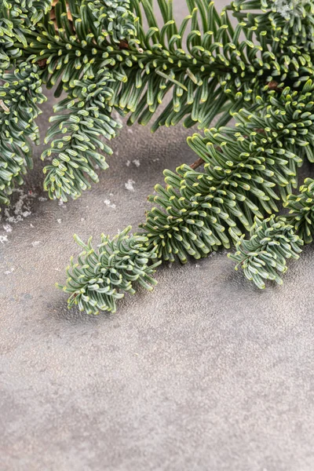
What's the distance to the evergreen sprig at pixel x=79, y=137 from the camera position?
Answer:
approx. 49.2 centimetres
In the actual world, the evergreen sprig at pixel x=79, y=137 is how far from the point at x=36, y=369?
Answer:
approx. 12.9 centimetres
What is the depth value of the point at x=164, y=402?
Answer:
approx. 44.9 centimetres
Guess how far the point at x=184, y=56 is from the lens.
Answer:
approx. 50.5 centimetres
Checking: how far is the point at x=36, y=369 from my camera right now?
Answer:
approx. 46.3 centimetres
